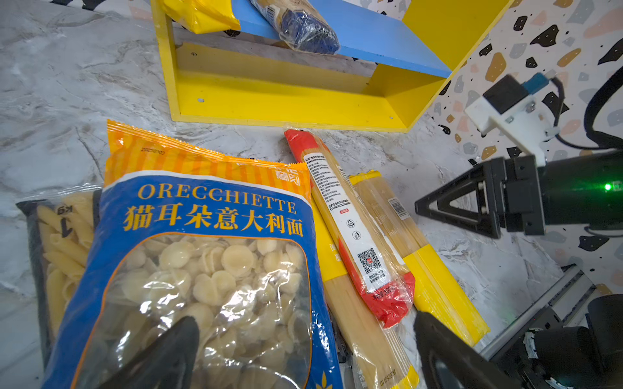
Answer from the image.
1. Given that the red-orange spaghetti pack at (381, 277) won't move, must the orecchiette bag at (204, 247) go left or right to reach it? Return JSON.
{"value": "right"}
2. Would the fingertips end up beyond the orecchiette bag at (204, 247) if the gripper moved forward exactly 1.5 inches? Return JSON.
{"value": false}
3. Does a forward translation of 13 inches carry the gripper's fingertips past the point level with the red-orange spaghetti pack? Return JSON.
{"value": true}
